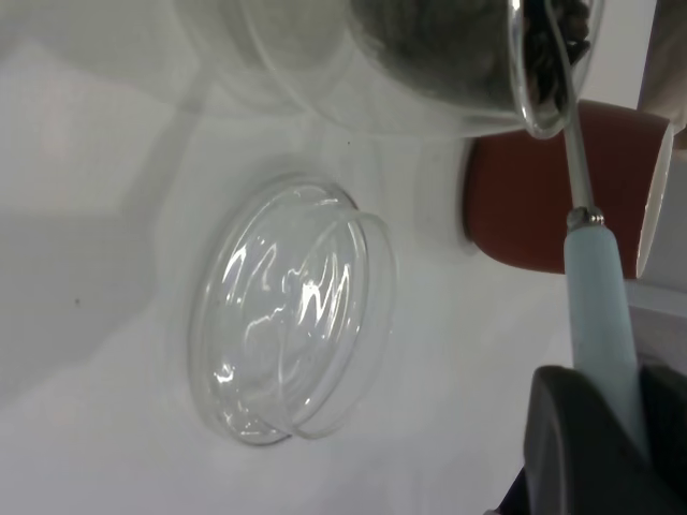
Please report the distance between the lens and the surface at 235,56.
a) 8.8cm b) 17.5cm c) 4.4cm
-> b
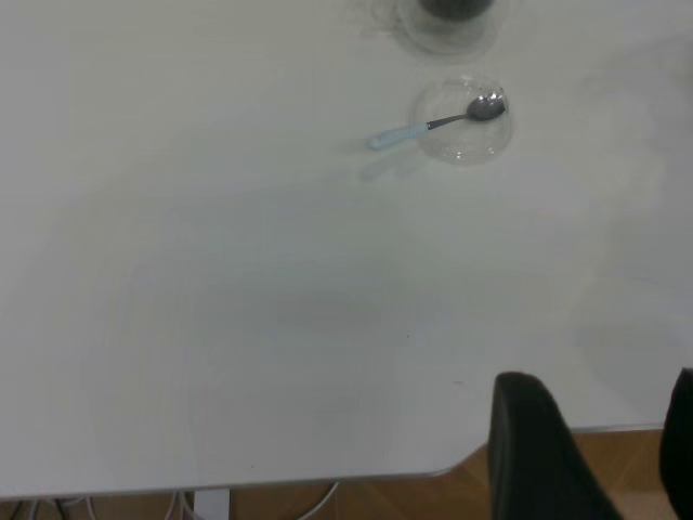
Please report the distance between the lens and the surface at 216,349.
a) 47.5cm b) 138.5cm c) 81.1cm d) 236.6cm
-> a
